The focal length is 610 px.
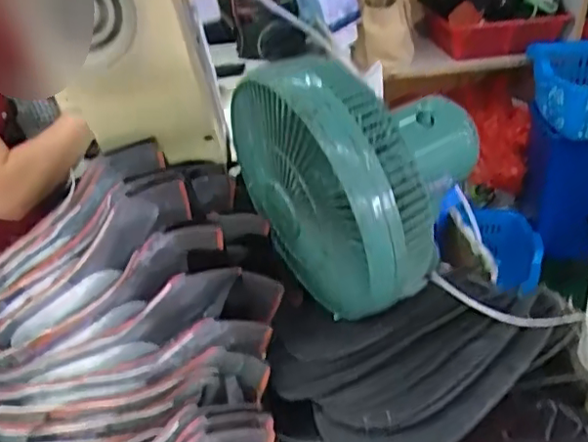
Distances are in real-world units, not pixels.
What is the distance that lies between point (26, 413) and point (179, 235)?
0.643ft

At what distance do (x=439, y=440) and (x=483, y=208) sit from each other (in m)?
1.747

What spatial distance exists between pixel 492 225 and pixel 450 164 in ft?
4.752

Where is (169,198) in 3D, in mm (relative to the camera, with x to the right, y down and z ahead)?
(-121, -21, 589)

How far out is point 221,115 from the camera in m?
0.871

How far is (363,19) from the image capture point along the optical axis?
189.0 cm

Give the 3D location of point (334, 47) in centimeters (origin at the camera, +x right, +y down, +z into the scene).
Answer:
(12.6, -53.8, 188.1)

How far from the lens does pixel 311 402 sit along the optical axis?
0.485 metres

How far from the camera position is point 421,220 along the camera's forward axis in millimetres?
473

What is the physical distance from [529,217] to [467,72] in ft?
1.727

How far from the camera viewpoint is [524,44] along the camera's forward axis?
2160mm

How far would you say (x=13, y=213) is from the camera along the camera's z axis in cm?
102.2

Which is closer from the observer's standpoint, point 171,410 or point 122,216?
point 171,410

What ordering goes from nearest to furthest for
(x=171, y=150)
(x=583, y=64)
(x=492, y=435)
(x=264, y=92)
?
(x=492, y=435) → (x=264, y=92) → (x=171, y=150) → (x=583, y=64)

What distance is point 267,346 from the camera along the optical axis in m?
0.560

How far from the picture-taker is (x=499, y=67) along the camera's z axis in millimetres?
2038

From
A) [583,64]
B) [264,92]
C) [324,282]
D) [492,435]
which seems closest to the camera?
[492,435]

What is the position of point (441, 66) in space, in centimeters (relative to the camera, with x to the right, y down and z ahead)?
(48.8, -51.1, 201.2)

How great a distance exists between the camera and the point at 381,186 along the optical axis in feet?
1.522

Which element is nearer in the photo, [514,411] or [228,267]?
[514,411]

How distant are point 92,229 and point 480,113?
1755mm

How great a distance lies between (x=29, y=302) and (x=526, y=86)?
1927mm

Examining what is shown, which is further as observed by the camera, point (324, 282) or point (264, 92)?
point (324, 282)
